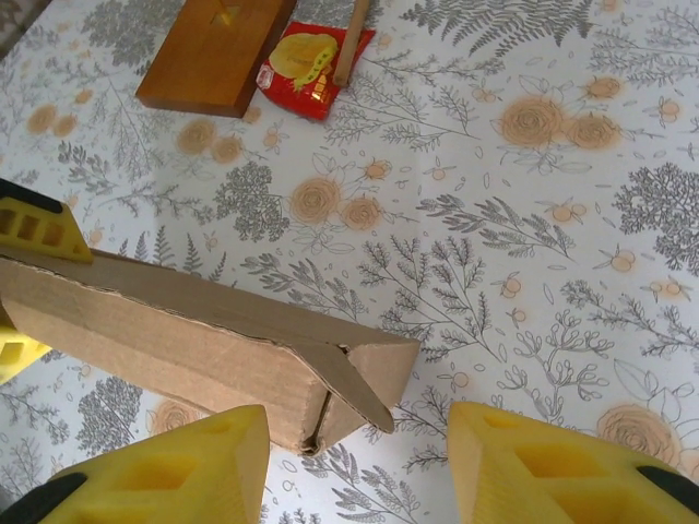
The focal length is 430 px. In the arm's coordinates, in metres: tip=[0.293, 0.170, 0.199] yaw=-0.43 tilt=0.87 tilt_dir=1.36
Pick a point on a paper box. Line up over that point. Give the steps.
Paper box: at (197, 333)
Going straight down, the gripper lands at: (431, 434)
Offset right in the image ≈ -0.063 m
Offset up in the image ≈ 0.032 m
Image right, in the arm's axes = (cos(yaw), sin(yaw)) = (cos(-0.43), sin(-0.43)) = (0.909, -0.417)
Image up, in the arm's axes = (-sin(yaw), cos(yaw)) = (0.417, 0.909)
Move = offset right · image right + offset up · image up = -0.063 · (0.909, -0.417) + 0.032 · (0.417, 0.909) = (-0.044, 0.055) m
New position = tip + move = (0.293, 0.170) + (-0.044, 0.055) = (0.249, 0.225) m
Length of the move = √((-0.044)² + 0.055²) = 0.070 m
Lined up before moving (within 0.02 m)? 0.070 ≥ 0.02, so no
